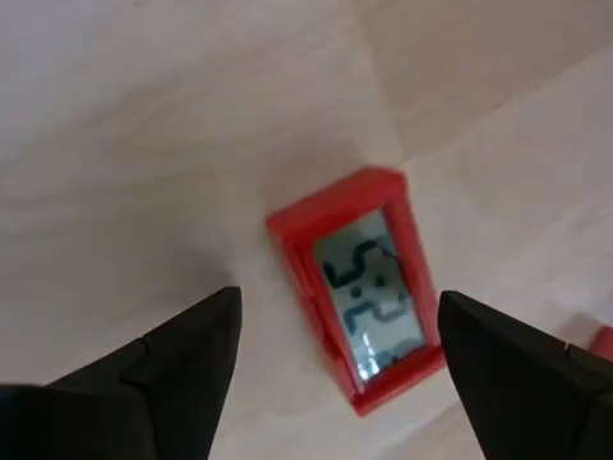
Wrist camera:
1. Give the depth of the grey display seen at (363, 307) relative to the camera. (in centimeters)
Around 11.4cm
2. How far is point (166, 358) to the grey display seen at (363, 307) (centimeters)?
Around 6.1cm
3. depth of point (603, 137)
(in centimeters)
Around 15.1cm
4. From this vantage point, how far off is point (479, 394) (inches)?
Around 3.4in
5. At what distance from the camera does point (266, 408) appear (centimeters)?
Around 12.6cm
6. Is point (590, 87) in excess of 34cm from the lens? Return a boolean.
False
